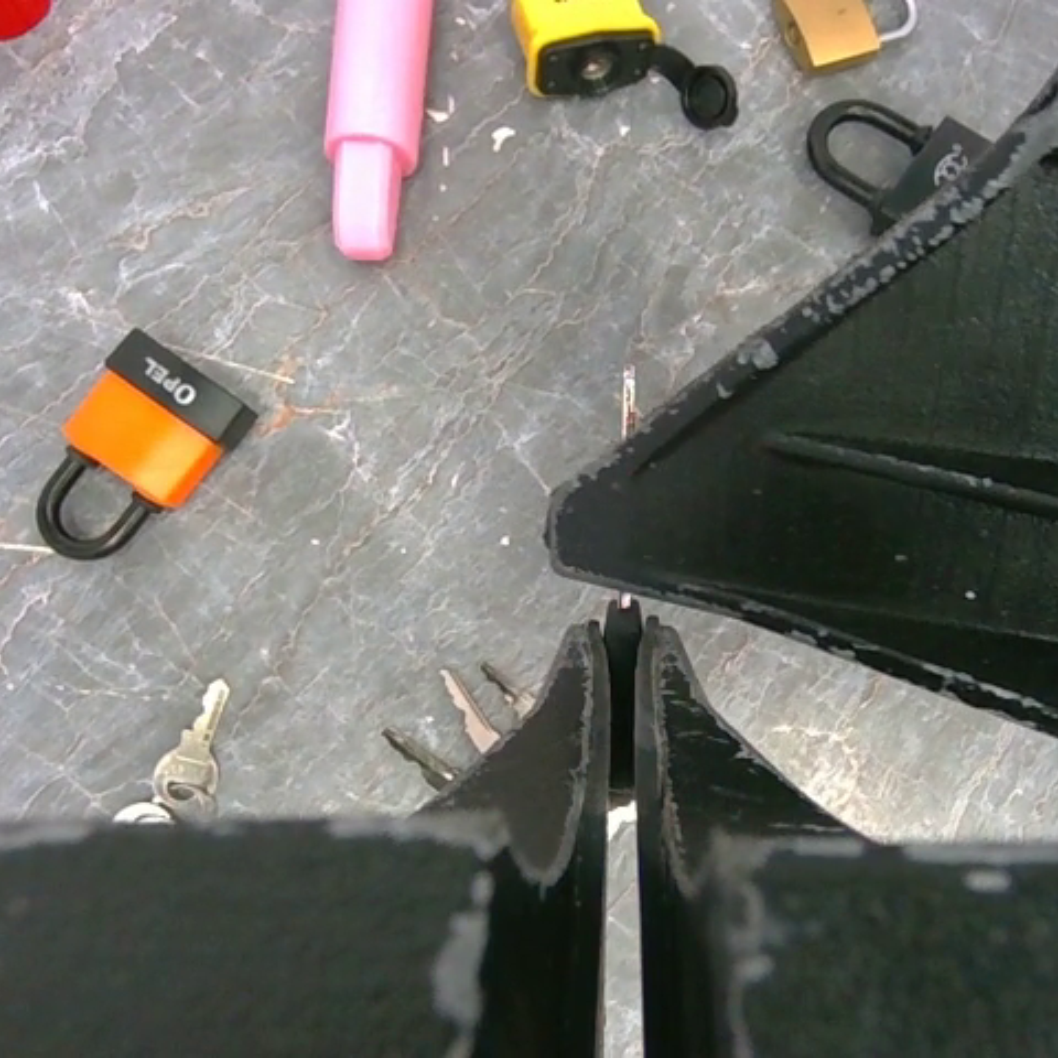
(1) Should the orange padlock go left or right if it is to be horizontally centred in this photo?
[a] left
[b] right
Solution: b
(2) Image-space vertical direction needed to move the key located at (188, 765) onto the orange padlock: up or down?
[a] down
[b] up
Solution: b
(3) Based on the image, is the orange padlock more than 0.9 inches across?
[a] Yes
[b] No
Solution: a
